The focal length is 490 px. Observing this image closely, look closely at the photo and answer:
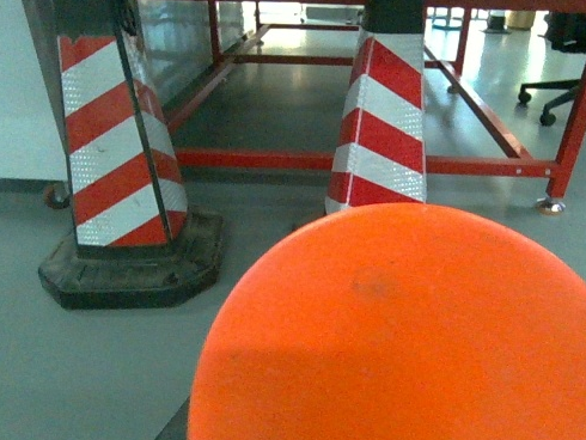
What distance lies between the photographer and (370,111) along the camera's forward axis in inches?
36.26

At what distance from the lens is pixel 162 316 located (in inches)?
38.53

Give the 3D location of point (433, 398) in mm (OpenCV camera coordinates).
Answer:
(20, 26, 67)

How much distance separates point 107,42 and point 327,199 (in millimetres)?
531

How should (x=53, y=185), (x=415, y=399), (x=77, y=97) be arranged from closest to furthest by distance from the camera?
(x=415, y=399) < (x=77, y=97) < (x=53, y=185)

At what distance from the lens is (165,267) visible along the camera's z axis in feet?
3.330

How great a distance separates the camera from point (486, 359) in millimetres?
69

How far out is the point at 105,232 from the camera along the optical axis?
99.4cm

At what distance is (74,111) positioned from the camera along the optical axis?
0.896 metres

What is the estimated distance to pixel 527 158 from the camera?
1328 millimetres

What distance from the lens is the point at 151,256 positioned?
1.023 m

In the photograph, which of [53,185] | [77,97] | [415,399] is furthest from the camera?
[53,185]

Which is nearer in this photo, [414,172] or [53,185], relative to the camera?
[414,172]

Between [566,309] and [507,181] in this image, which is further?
[507,181]

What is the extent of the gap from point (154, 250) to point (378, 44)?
60.1cm

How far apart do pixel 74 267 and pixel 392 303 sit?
3.456 ft

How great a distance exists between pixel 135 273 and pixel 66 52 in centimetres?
42.5

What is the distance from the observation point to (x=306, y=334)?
76 millimetres

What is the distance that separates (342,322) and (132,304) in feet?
3.223

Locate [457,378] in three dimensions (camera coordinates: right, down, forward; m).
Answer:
(0.024, 0.023, 0.068)

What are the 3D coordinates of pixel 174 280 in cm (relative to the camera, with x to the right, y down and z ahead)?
(-23.9, 12.2, 98.5)
